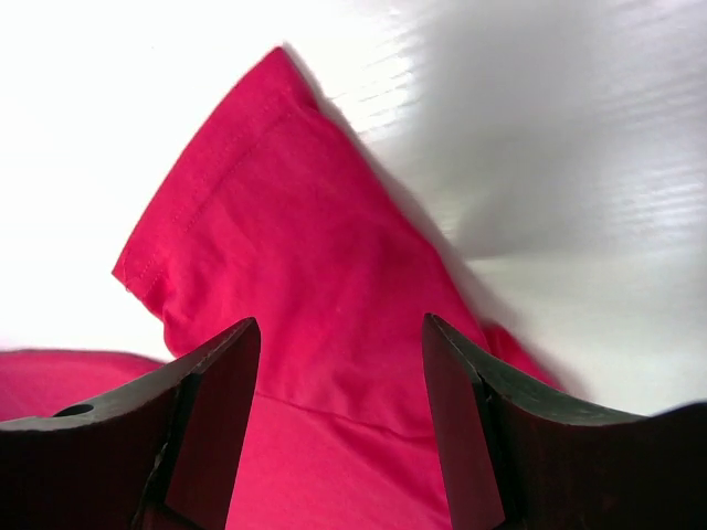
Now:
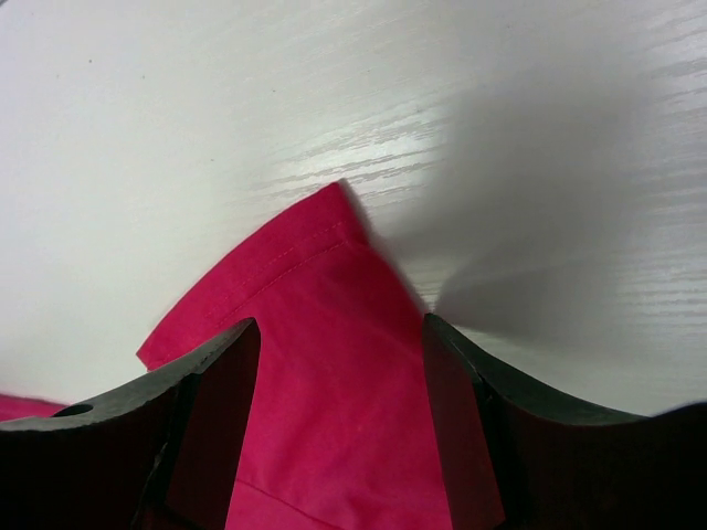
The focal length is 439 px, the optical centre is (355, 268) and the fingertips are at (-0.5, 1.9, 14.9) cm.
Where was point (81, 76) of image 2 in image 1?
out of view
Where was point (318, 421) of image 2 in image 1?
[298, 311]
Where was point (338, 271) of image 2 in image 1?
[294, 145]
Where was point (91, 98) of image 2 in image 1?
out of view
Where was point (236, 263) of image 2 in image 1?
[195, 157]
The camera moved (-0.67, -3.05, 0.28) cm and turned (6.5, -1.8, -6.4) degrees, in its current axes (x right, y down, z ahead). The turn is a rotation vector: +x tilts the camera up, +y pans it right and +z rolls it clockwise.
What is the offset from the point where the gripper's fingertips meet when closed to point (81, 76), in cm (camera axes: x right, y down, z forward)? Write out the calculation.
In image 1: out of view, so can't triangulate
Depth ≈ 19.0 cm
Right of the camera ≈ -12.1 cm
Down from the camera ≈ -8.4 cm
From the fingertips = (right, down, depth) - fingertips = (-12.1, -8.4, 19.0) - (-0.5, 1.9, 14.9) = (-11.6, -10.3, 4.1) cm
Would closing now pinch that exact spot? no
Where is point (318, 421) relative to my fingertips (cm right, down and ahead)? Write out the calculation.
In image 1: (298, 311)
Lens distortion: small
Corrected for the turn = (298, 311) rotated by (-6.5, 1.8, 6.4) degrees = (304, 356)
Disparity in y = 356 - 421 = -65 px
Pixels from centre = 356 - 268 = 88 px
Depth = (focal length · move down - pixels from centre · move ahead) / disparity = (439 · (-3.05) - 88 · 0.28) / (-65) = (-1338.95 - 24.64) / (-65) = -1363.59 / (-65) = 21.0 cm
Right of the camera = (x - centre x) · depth / focal length = (318 - 355) · 21.0 / 439 = -1.8 cm
Down from the camera = (y - centre y) · depth / focal length = (421 - 268) · 21.0 / 439 = 7.3 cm
From the fingertips = (right, down, depth) - fingertips = (-1.8, 7.3, 21.0) - (-0.5, 1.9, 14.9) = (-1.3, 5.4, 6.1) cm
Would closing now pinch that exact spot? no
